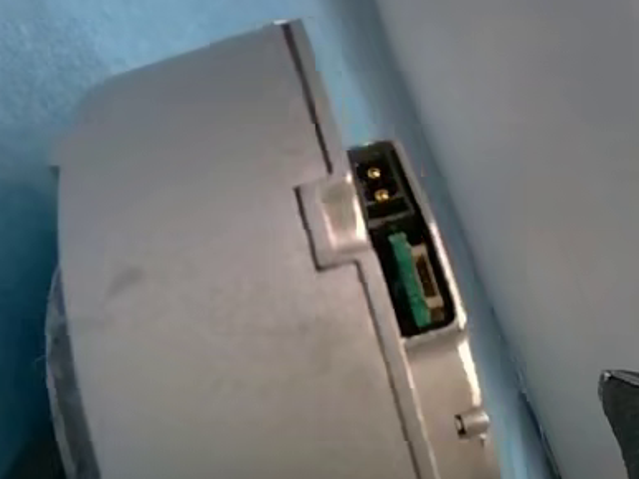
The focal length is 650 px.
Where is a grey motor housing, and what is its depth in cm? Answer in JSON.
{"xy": [276, 448], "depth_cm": 6.1}
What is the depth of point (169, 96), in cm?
7.8
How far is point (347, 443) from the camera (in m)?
0.062
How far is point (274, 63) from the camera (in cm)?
7.8
